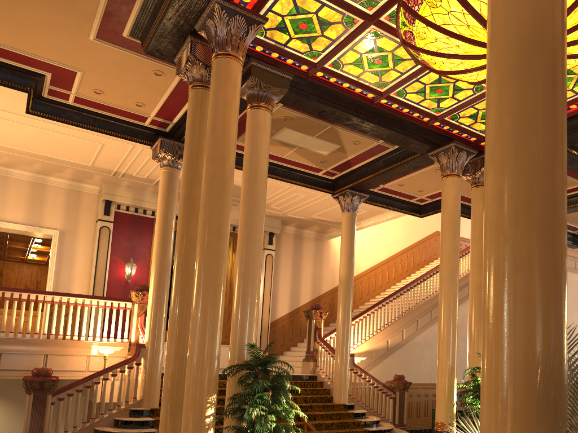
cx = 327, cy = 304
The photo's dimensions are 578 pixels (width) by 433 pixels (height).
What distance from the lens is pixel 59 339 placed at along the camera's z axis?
30.2 ft

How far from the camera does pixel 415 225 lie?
65.4 ft

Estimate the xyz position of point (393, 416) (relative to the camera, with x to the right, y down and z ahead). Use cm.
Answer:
(166, 280, 1213)

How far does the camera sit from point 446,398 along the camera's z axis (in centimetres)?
851

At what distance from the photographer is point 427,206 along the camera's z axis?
13255mm

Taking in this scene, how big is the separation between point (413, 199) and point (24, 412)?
1434 centimetres

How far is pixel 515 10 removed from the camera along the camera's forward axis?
7.17 ft

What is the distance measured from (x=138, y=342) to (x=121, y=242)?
457 cm

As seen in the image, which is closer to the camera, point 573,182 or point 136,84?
point 136,84

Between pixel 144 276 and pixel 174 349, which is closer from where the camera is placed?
pixel 174 349

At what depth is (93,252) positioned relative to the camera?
516 inches

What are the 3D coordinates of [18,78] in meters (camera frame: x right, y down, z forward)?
(-4.83, -3.49, 7.60)

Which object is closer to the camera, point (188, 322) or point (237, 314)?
point (188, 322)

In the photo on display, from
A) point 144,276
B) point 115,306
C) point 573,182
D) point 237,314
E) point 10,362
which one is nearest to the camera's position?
point 237,314

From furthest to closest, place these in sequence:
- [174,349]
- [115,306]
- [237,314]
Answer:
[115,306] > [237,314] > [174,349]

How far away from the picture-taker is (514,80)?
2148mm

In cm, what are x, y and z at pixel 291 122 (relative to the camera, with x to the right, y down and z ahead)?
(-71, -332, 895)

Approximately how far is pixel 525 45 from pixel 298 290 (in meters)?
14.6

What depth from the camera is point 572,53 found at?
587 centimetres

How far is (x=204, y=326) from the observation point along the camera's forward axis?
17.3 feet

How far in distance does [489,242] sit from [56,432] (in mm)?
8126

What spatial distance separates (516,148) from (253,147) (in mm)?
5155

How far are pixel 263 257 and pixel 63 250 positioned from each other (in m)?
5.64
